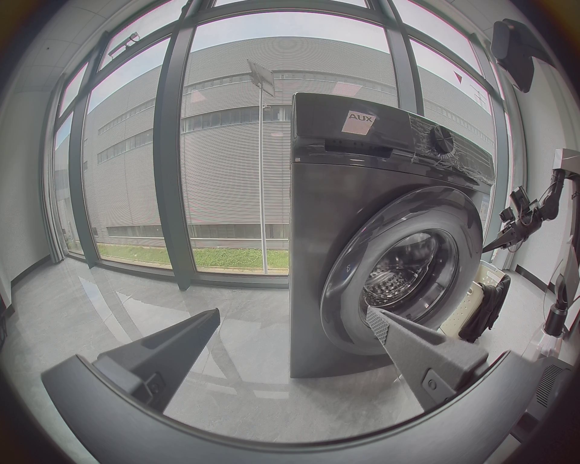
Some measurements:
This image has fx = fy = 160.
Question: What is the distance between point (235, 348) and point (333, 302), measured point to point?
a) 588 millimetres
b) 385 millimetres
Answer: a) 588 millimetres

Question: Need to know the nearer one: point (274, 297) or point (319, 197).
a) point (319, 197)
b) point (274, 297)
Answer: a) point (319, 197)

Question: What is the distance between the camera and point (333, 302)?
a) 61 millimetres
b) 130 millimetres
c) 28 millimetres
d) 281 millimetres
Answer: d) 281 millimetres

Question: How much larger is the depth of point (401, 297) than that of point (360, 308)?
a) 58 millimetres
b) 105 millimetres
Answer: b) 105 millimetres

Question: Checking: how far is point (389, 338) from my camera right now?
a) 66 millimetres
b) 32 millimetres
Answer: a) 66 millimetres

